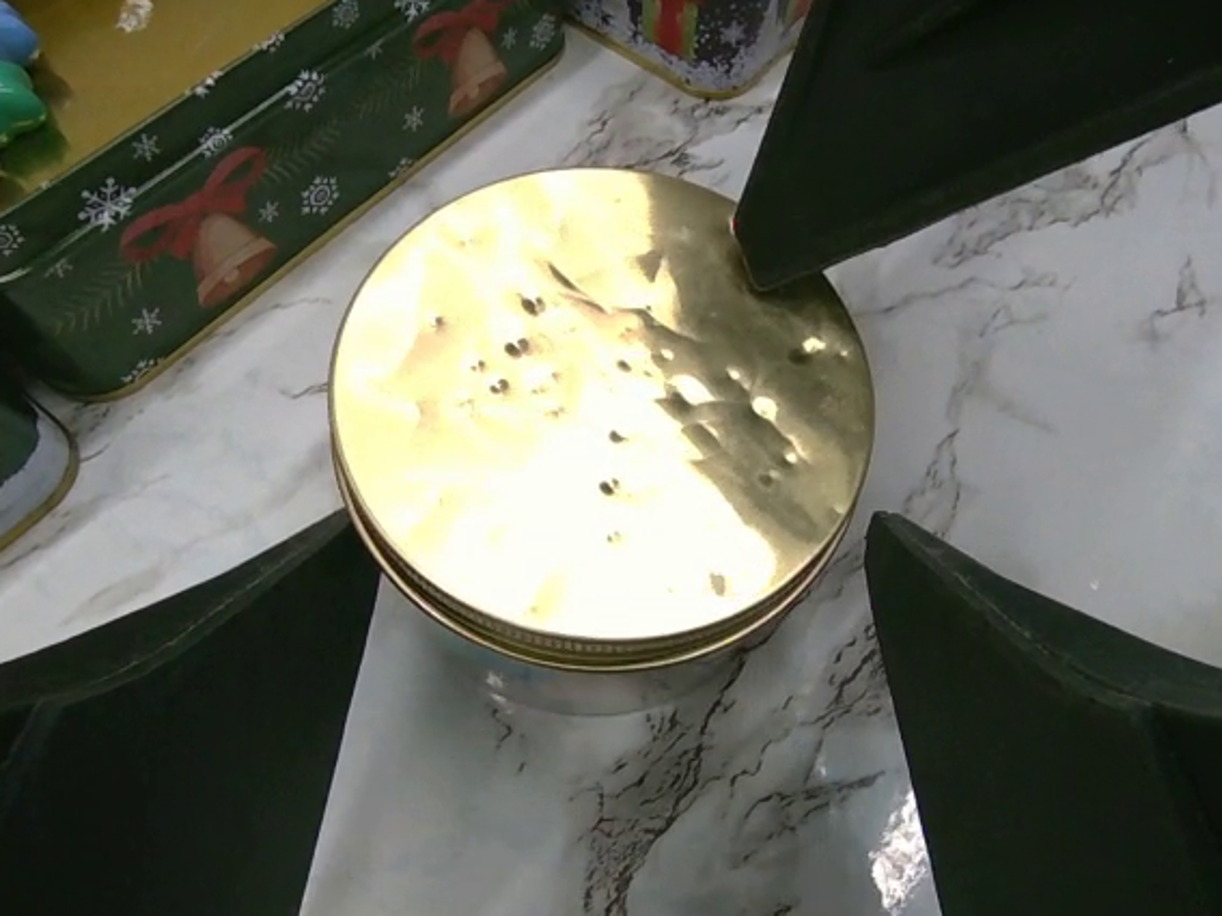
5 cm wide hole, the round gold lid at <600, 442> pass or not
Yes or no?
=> No
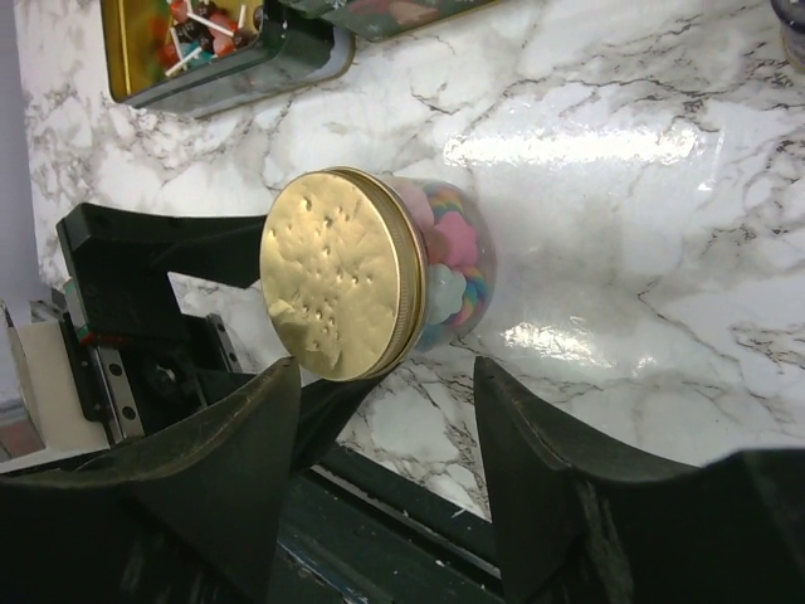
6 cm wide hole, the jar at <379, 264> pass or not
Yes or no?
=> No
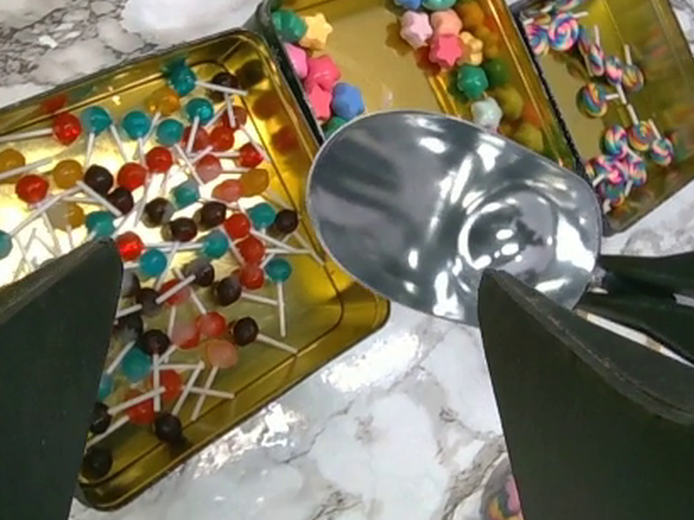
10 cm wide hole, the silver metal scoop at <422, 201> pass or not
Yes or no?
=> Yes
